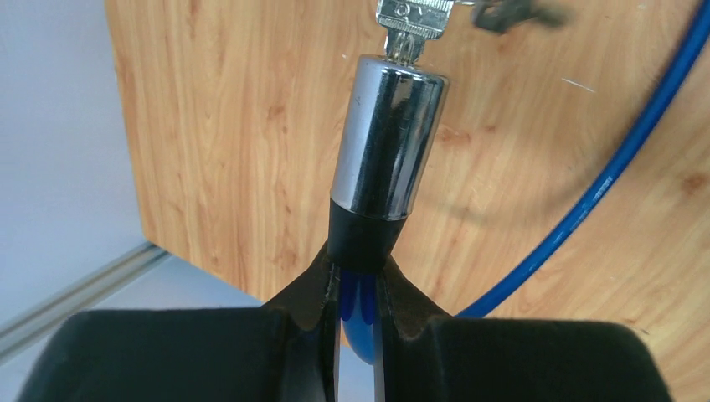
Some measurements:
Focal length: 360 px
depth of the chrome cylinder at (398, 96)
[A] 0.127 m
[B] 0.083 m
B
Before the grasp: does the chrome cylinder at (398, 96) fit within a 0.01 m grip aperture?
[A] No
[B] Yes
A
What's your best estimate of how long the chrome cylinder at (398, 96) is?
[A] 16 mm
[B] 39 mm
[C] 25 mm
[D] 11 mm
B
